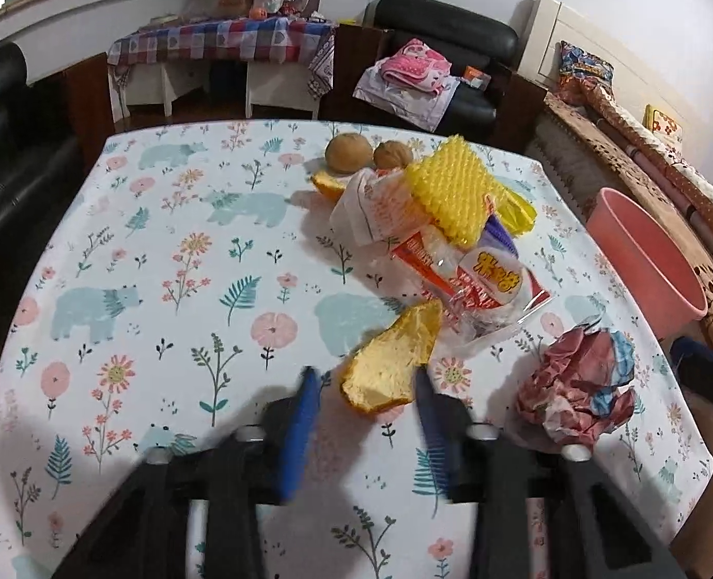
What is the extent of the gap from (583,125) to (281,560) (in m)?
1.40

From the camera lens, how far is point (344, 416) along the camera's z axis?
0.436 ft

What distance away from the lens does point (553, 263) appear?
24.0 centimetres

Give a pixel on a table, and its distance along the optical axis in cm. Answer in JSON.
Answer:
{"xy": [128, 265], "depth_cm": 16.0}

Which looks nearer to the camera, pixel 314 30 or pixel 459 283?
pixel 459 283

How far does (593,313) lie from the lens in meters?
0.21

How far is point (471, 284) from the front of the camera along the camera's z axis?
0.562 feet

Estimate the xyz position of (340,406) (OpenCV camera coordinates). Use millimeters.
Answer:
(-8, 52, 136)

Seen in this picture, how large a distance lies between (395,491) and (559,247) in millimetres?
261

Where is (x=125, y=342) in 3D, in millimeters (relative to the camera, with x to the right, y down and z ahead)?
(-119, 27, 130)

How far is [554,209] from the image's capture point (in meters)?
0.30

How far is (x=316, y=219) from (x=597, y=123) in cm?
153.4

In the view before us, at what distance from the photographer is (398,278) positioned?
0.630ft

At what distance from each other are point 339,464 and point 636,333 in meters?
0.27

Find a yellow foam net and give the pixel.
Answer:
(447, 192)

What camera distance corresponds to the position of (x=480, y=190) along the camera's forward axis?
0.18 metres

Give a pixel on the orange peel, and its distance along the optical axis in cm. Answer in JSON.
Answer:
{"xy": [391, 358], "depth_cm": 13.9}

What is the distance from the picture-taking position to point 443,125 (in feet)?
3.86

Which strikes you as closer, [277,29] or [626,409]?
[626,409]
